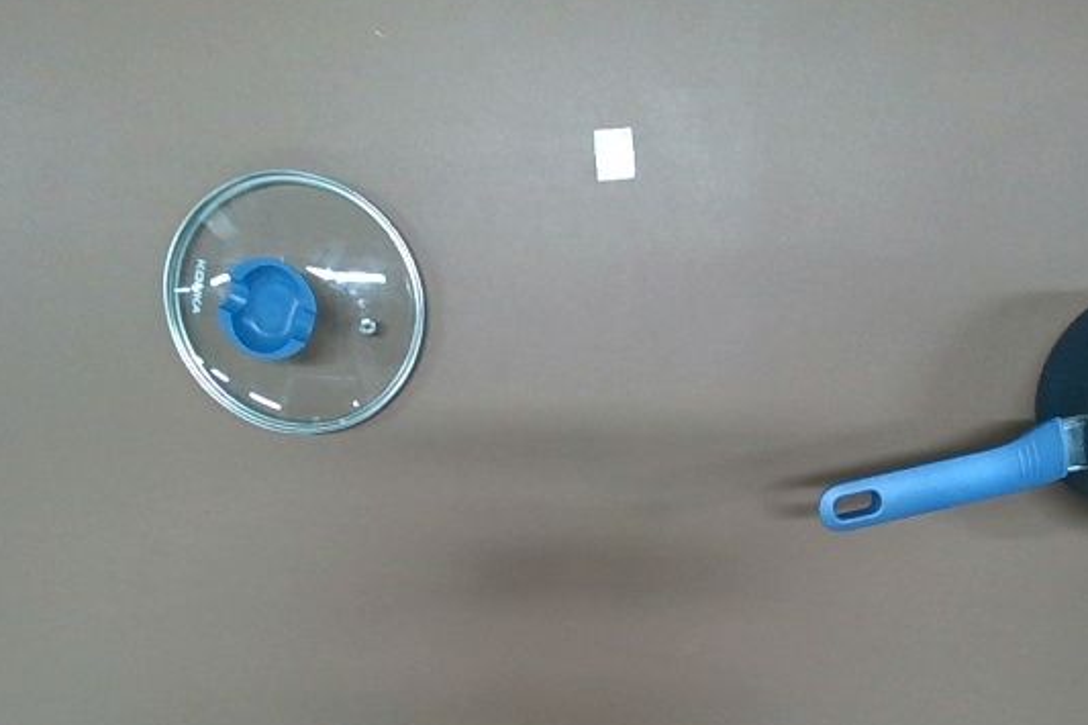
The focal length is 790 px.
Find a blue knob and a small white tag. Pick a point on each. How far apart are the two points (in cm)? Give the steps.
Blue knob: at (268, 313), depth ~ 48.5 cm
Small white tag: at (613, 143), depth ~ 50.5 cm
Difference across the image ~ 24.0 cm
Depth difference = 50.5 - 48.5 = 2.0 cm
Total distance = sqrt(difference across the image**2 + depth difference**2) = sqrt(24.0**2 + 2.0**2) = 24.1 cm
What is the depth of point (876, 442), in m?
0.553
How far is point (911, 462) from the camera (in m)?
0.557
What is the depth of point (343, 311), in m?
0.527
